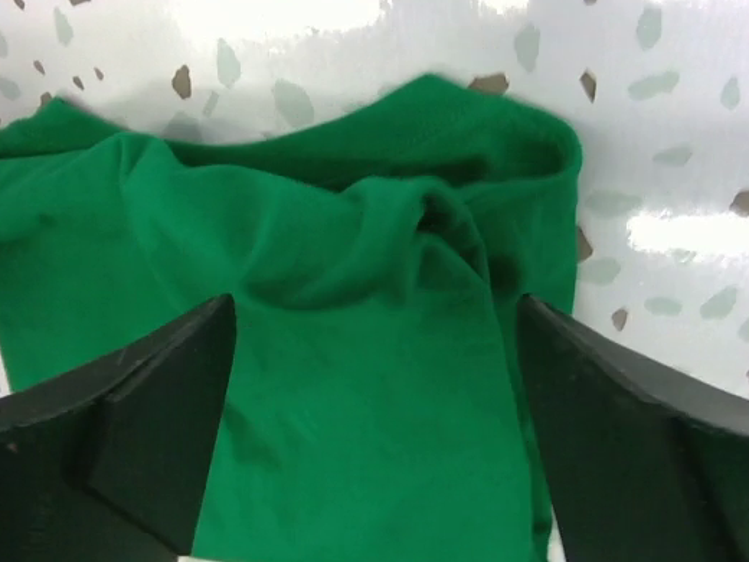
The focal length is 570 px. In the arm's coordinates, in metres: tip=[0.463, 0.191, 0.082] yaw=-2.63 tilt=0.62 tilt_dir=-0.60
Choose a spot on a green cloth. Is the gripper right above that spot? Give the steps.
Green cloth: pixel (375, 239)
Where the gripper would land: (402, 273)
Offset right in the image: about -0.008 m
Offset up in the image: about 0.011 m
Image right, in the arm's axes = (cos(yaw), sin(yaw)) = (cos(-2.63), sin(-2.63)) = (-0.872, -0.490)
Image up, in the arm's axes = (-sin(yaw), cos(yaw)) = (0.490, -0.872)
Move = offset right * image right + offset up * image up = -0.008 * (-0.872, -0.490) + 0.011 * (0.490, -0.872) = (0.012, -0.006) m
Target = tip + move = (0.463, 0.191) + (0.012, -0.006) = (0.475, 0.185) m
Length of the move = sqrt(0.012^2 + (-0.006)^2) = 0.013 m
Lined up (within 0.02 m)? 0.013 < 0.02, so yes
